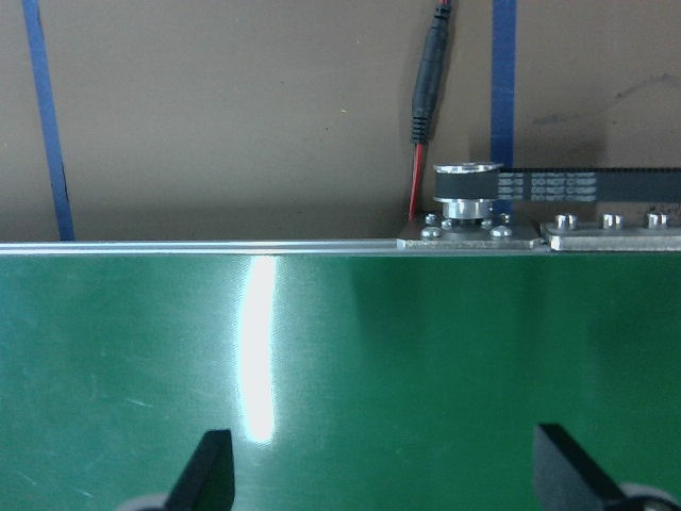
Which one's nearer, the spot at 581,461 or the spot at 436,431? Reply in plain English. Should be the spot at 581,461.
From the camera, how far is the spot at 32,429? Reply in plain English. Looks like 23.0 cm.
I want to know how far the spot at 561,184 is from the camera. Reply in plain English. Depth: 17.1 cm.
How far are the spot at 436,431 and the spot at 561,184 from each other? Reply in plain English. Looks like 10.1 cm.
